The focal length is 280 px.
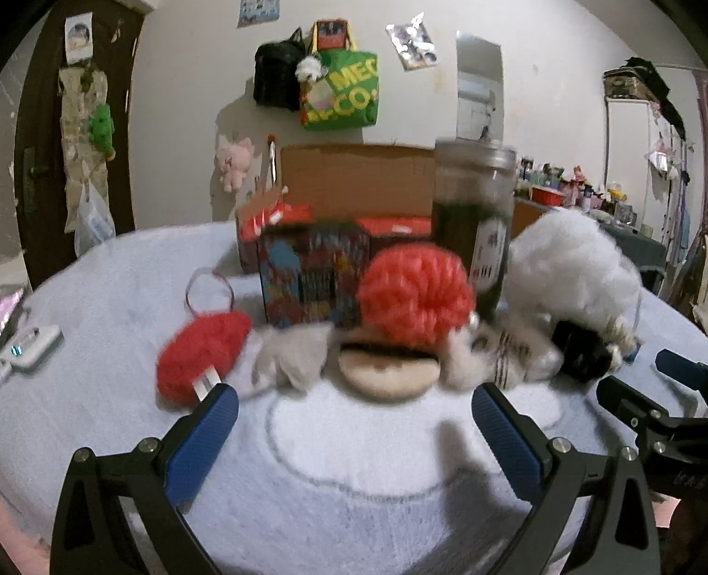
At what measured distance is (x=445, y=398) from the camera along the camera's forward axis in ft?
0.413

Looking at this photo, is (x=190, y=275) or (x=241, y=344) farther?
(x=190, y=275)

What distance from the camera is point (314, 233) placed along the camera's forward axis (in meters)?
0.159

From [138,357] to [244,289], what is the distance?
11.0 cm

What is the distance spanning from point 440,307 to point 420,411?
5.0 centimetres

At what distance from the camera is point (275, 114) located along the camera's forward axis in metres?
1.116

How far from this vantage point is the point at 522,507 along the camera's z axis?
67 millimetres

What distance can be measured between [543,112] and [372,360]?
187.5 cm

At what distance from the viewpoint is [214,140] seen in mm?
1124

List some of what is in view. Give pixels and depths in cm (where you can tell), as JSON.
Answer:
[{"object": "orange mesh pouf", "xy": [414, 300]}, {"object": "red knitted pouch", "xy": [200, 356], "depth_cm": 11.1}, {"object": "patterned tin", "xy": [315, 273], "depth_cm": 16.8}, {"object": "open cardboard box", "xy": [359, 178], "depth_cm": 47.2}, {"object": "tall dark jar", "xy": [474, 224], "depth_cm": 15.6}, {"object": "pale blue plush cover", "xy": [354, 468], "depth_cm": 9.2}]

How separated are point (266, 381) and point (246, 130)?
1.367 metres

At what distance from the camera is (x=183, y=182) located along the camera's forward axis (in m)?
1.187

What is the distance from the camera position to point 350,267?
0.564 ft

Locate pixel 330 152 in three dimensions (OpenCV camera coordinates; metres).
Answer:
(-0.040, -0.235, 0.449)

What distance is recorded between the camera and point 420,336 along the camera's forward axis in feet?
0.409

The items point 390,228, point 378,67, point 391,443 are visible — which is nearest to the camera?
point 391,443

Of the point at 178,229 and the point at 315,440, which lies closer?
the point at 315,440

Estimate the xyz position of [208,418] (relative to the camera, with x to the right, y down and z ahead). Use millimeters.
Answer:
(-49, 44, 79)
